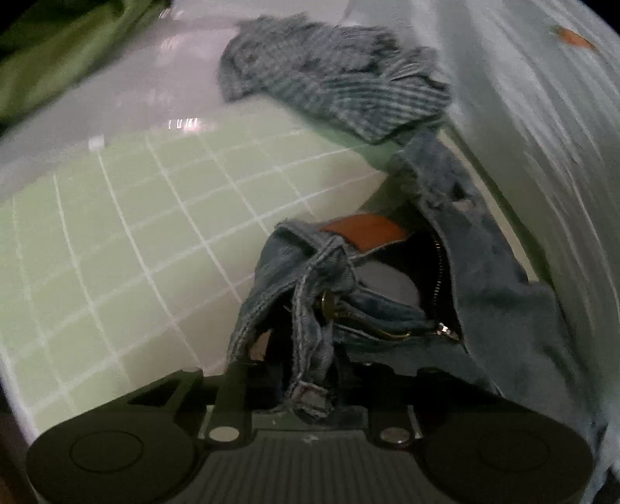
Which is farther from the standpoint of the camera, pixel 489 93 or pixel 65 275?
pixel 489 93

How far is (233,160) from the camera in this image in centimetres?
23.8

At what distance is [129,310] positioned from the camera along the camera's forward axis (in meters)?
0.16

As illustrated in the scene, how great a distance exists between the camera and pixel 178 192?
0.676 feet

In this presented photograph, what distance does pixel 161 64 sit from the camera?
0.25m

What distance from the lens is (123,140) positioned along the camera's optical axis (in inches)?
7.89

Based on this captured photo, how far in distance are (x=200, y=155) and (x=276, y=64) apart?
161 millimetres

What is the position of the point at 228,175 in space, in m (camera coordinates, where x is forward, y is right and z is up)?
(0.231, -0.071, 0.089)

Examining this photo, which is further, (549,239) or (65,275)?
(549,239)

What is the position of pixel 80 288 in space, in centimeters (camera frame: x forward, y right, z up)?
(15.0, -15.8, -0.7)

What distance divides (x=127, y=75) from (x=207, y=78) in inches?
4.14

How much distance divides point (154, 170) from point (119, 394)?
176 mm

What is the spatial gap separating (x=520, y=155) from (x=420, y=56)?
0.22 meters

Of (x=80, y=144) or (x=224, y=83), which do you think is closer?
(x=80, y=144)

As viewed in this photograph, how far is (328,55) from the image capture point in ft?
1.01

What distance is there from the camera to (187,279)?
0.609 ft

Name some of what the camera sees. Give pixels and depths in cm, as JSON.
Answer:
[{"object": "mat", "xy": [116, 240], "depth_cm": 17.3}]

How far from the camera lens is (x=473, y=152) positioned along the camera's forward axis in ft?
1.35
